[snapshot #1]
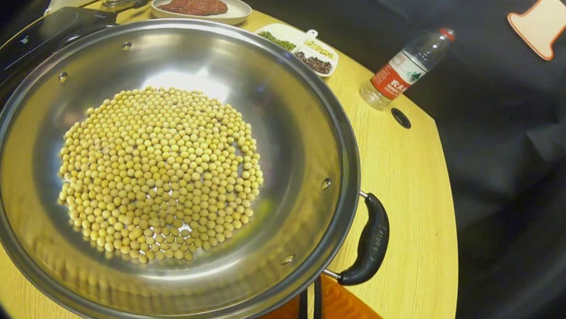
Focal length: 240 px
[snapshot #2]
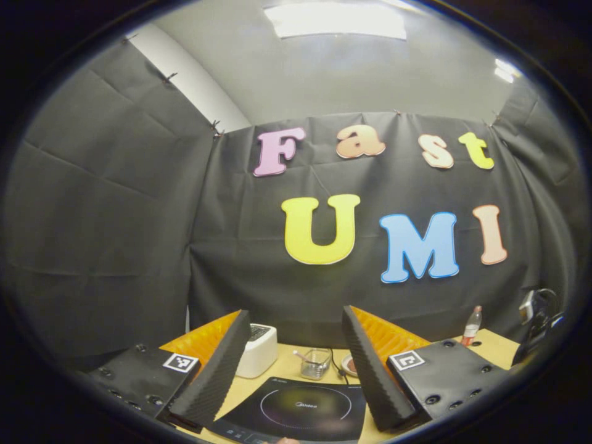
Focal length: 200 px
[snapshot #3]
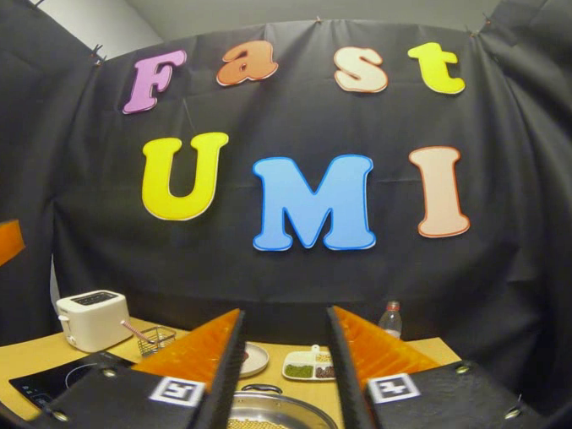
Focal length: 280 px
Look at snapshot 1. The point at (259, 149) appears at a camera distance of 0.210 m.
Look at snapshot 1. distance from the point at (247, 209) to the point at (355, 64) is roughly 0.494 m
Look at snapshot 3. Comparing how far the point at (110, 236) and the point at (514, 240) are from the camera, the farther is the point at (110, 236).
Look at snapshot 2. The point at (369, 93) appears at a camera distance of 2.031 m.
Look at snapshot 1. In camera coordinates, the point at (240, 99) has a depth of 0.228 m.
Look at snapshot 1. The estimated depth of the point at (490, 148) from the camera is 0.489 m.
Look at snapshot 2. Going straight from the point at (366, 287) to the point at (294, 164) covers 0.792 m.
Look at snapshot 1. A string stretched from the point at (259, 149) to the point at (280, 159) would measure 0.022 m.
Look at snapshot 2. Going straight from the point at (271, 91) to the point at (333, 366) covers 3.316 m.
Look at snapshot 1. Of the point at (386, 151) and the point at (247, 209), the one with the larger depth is the point at (386, 151).
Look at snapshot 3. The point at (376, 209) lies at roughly 0.753 m from the camera.
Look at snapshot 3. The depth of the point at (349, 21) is 0.877 m.
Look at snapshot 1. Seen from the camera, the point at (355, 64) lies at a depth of 0.512 m.
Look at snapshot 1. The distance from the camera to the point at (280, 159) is 0.204 m.
